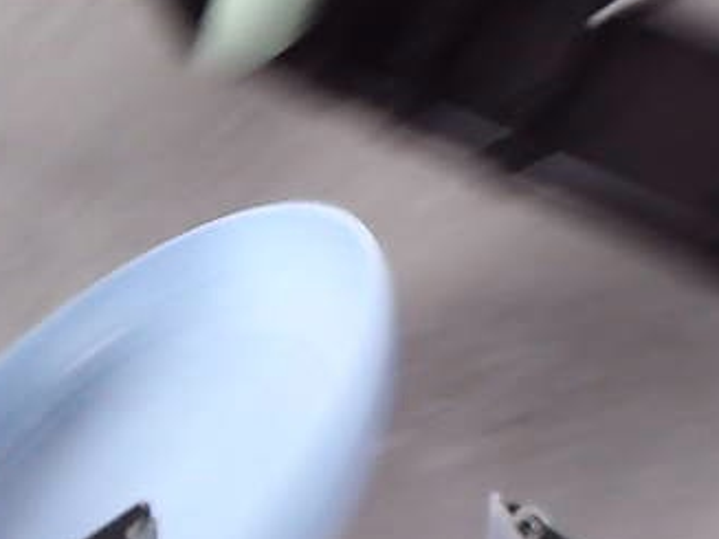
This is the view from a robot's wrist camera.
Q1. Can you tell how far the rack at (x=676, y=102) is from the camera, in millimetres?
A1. 493mm

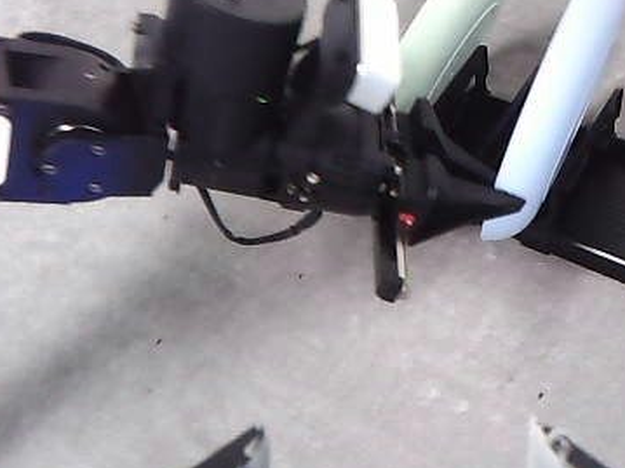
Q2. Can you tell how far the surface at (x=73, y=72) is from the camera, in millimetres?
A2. 388mm

